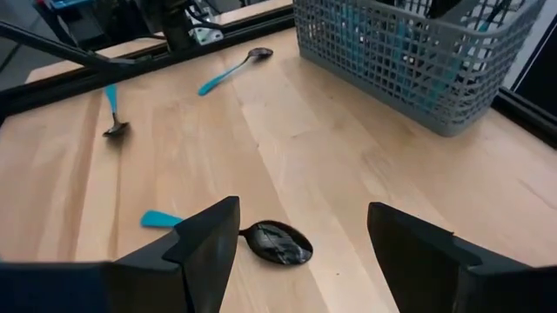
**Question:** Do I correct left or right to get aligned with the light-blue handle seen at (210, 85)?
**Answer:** left

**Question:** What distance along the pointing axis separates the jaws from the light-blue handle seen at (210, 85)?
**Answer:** 40.5 cm

